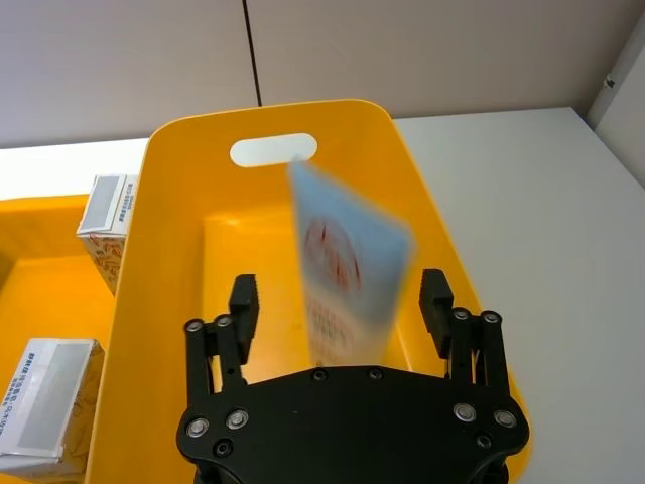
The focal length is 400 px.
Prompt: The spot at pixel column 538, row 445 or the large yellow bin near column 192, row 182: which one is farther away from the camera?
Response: The large yellow bin near column 192, row 182

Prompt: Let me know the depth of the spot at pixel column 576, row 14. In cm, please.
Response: 40.8 cm

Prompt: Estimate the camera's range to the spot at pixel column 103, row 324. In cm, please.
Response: 33.2 cm

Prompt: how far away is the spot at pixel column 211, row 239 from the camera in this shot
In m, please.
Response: 0.384 m

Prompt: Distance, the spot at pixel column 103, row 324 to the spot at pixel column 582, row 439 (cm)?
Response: 37.5 cm

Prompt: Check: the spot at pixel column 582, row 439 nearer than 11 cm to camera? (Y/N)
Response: N

